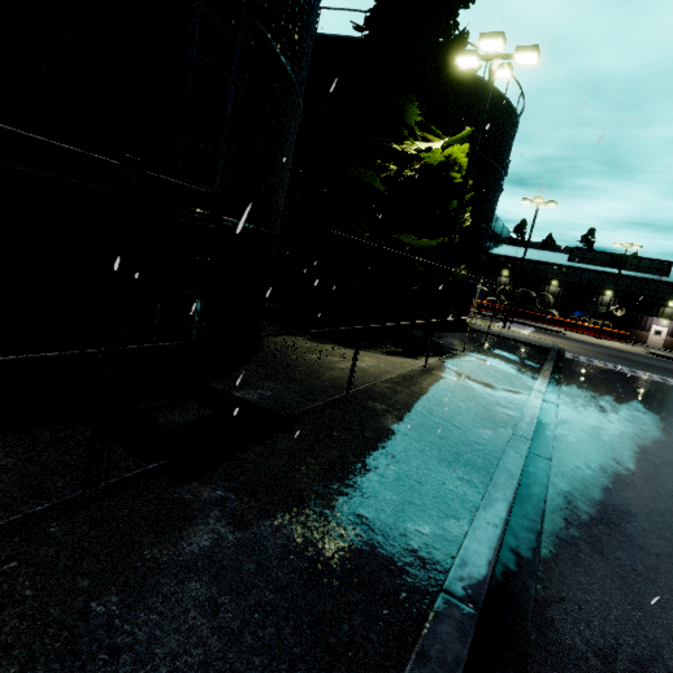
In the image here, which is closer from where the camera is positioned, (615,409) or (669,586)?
(669,586)

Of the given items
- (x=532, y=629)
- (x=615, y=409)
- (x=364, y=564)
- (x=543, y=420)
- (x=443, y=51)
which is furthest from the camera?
(x=443, y=51)

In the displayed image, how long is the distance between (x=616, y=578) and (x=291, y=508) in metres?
3.67

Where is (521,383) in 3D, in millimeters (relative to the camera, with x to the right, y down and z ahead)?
(6501, 1666, 15093)

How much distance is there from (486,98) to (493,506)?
13068mm

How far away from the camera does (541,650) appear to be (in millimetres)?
3608

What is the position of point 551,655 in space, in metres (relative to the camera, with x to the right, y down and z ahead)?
(1.75, 2.62, 3.58)

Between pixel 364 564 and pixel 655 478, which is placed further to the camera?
pixel 655 478

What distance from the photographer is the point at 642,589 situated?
15.6ft

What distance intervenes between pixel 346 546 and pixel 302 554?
22.4 inches

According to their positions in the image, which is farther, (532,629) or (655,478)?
(655,478)

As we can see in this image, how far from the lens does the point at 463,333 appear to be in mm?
24369

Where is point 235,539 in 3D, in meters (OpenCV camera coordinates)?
(-0.95, 1.90, 3.90)

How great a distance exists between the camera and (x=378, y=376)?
10750 mm

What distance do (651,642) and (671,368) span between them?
34.1 m

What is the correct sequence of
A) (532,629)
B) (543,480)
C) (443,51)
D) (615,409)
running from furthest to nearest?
(443,51) → (615,409) → (543,480) → (532,629)

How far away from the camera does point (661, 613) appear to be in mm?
4418

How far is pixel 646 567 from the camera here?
518cm

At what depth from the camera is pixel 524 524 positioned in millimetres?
5363

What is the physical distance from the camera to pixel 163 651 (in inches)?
116

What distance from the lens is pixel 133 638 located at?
9.69 feet

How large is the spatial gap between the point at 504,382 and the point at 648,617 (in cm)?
1088

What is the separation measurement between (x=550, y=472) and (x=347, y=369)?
198 inches
